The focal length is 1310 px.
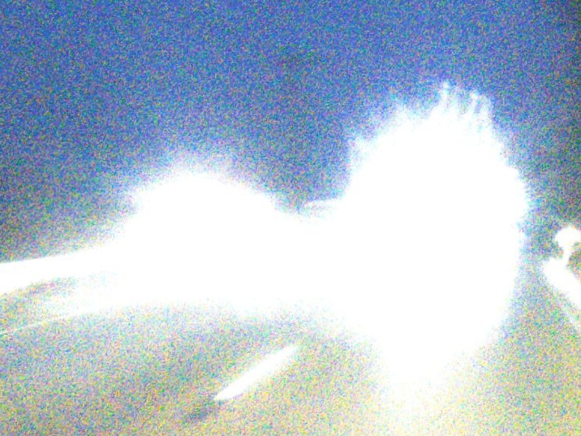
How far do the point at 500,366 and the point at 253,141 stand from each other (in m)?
21.7

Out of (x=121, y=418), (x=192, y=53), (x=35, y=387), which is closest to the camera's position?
(x=121, y=418)

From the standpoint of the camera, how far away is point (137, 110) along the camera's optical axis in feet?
111

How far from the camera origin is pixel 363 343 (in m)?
15.1

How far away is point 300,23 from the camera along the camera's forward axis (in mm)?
33797

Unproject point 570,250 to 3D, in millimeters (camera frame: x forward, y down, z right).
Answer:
(42368, 1033, 9165)

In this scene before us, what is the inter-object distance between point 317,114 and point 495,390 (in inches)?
913

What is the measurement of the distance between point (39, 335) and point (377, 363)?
5050 millimetres

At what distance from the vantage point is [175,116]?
33978mm

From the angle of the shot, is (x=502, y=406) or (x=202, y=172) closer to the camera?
(x=502, y=406)

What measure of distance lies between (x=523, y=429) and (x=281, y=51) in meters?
25.7

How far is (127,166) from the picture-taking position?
33891 mm

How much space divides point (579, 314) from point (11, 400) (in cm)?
1073

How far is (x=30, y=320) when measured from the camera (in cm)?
1803

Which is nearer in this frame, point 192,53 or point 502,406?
point 502,406

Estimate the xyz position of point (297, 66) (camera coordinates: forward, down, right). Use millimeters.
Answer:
(33953, -3721, 192)

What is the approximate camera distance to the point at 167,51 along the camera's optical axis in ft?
111

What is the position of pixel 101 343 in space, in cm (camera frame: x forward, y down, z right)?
(1487, 131, -205)

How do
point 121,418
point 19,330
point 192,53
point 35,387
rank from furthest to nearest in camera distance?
1. point 192,53
2. point 19,330
3. point 35,387
4. point 121,418

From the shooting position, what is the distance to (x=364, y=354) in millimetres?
13975

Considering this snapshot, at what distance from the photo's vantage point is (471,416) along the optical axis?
9.79 m

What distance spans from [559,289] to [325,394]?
15478 mm

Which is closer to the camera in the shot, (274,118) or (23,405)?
(23,405)
